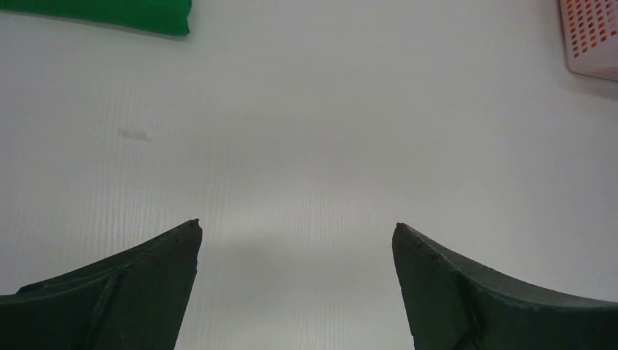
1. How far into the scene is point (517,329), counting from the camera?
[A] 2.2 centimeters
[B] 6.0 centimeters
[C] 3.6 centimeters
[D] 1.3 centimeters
B
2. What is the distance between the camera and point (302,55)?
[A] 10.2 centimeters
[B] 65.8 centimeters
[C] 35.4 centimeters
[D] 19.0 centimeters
C
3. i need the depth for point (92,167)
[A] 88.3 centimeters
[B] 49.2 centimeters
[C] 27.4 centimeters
C
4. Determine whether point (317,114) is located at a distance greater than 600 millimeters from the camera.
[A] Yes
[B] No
B
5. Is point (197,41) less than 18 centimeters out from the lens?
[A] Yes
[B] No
B
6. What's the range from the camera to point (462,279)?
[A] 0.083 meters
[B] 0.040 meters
A
